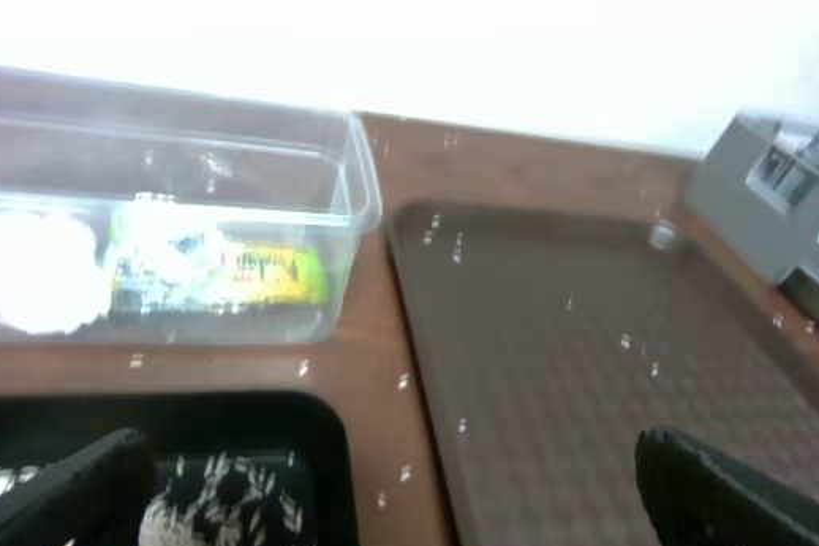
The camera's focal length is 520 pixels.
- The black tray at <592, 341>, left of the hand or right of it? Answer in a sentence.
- To center on the black tray at <592, 341>, the arm must translate right.
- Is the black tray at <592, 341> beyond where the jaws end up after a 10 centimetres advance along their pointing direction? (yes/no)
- yes
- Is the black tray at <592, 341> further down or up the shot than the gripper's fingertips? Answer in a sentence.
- The black tray at <592, 341> is further up in the shot.
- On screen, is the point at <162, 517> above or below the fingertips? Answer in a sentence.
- The point at <162, 517> appears below the fingertips in the camera image.
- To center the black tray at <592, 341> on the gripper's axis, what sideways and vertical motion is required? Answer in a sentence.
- It's 13.9 centimetres to the right and 13.1 centimetres down in the gripper's frame.
